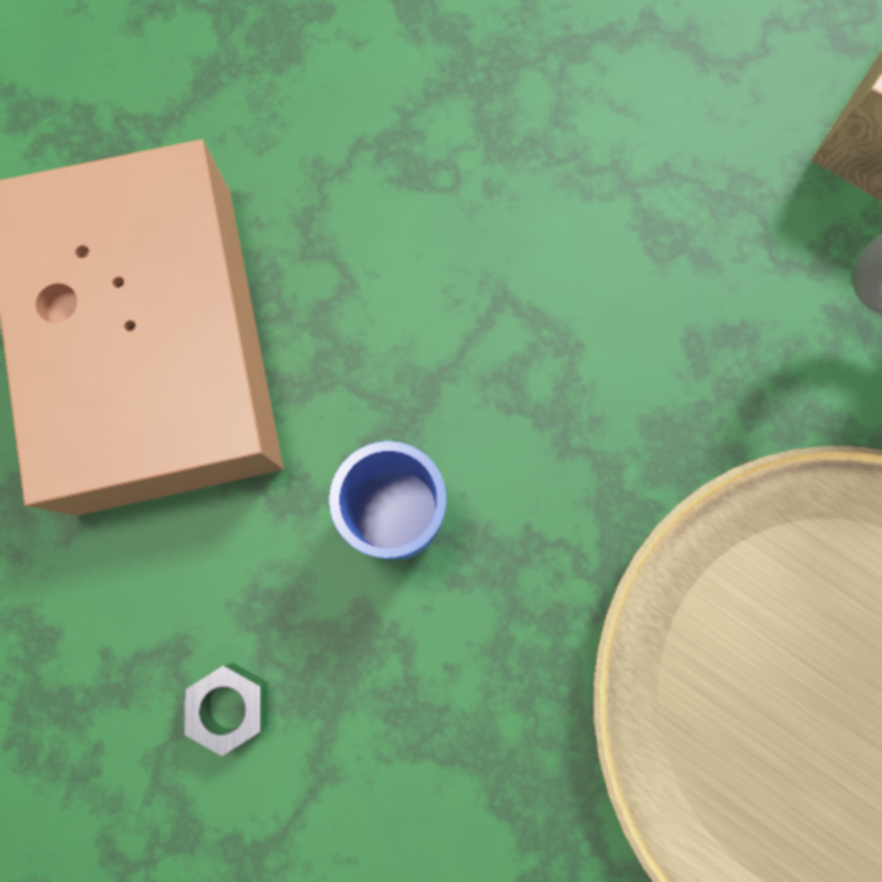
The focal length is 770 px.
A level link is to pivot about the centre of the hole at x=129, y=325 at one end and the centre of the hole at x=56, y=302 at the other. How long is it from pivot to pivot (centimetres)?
3
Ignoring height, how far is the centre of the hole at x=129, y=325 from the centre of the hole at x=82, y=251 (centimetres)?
3
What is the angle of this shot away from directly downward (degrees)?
11
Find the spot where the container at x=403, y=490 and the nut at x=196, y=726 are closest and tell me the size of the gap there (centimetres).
6
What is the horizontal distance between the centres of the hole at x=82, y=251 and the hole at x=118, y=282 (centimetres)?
2
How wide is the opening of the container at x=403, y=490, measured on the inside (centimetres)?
3
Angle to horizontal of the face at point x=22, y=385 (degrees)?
0
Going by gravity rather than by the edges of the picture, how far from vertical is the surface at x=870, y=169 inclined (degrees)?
0
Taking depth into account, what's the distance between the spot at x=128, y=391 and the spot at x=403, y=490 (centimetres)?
10
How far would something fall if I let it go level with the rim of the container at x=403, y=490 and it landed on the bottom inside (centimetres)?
4
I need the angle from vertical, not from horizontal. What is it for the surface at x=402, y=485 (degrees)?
90
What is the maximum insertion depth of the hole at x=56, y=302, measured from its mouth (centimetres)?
1
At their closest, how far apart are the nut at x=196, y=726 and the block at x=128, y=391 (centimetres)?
7
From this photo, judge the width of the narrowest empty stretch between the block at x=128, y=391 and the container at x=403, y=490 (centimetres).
3
